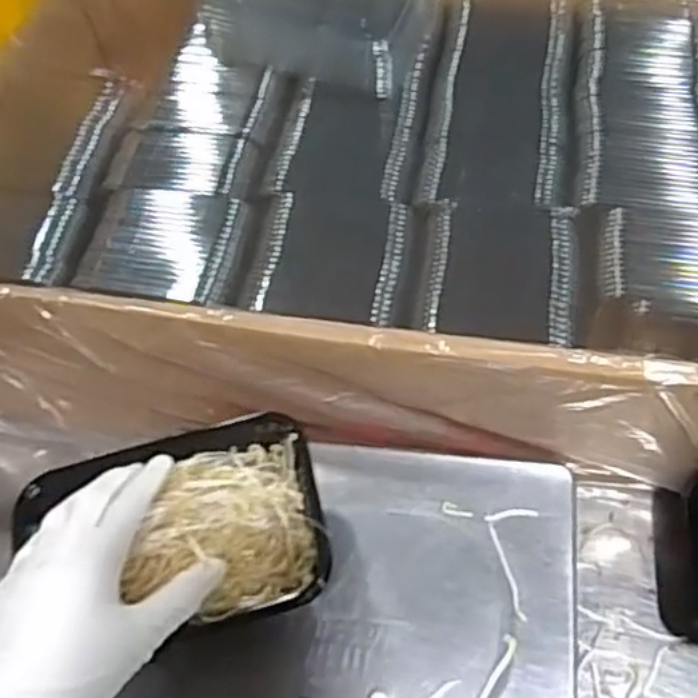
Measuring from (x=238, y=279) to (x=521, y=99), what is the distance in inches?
12.91

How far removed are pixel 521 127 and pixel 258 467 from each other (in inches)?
15.77

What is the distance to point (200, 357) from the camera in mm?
574

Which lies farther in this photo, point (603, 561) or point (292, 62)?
point (292, 62)

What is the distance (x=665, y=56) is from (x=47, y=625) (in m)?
0.62

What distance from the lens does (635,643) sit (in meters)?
0.60

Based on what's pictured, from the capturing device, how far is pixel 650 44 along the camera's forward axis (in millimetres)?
662

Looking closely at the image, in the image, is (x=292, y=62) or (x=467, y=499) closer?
(x=467, y=499)

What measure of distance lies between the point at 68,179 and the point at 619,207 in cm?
43.7

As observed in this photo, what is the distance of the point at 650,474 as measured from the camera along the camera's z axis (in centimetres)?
59.9

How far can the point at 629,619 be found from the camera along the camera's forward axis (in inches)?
24.13

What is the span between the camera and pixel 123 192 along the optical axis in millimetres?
640

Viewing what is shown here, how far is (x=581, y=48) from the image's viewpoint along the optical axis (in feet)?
2.23

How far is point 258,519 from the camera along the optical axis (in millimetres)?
506

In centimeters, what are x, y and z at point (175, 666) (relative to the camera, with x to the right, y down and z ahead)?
(-10.3, 19.1, 53.4)

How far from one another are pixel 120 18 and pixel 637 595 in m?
0.73

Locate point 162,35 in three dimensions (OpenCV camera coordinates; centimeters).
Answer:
(-19.0, -32.7, 81.4)

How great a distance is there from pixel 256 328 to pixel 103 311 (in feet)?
0.34

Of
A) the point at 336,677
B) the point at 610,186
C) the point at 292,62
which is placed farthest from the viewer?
the point at 292,62

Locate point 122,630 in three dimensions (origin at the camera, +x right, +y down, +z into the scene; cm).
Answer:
(-11.7, 14.5, 45.9)

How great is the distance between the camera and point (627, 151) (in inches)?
24.17

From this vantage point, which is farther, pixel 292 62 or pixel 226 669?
pixel 292 62

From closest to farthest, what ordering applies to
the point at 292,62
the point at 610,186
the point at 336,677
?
1. the point at 336,677
2. the point at 610,186
3. the point at 292,62
